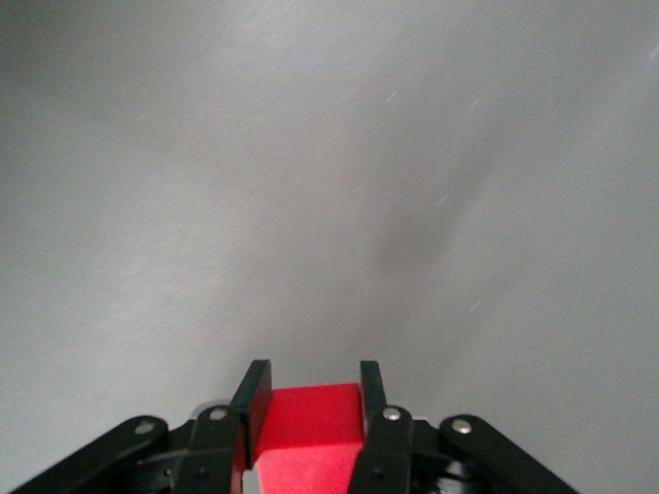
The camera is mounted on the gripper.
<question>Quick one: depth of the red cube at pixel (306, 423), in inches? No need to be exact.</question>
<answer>5 in.</answer>
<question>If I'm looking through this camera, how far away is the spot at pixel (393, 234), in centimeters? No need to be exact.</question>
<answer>26 cm.</answer>
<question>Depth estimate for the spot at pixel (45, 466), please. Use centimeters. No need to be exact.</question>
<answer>29 cm.</answer>
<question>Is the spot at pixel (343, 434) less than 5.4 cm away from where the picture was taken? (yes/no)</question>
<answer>No.</answer>
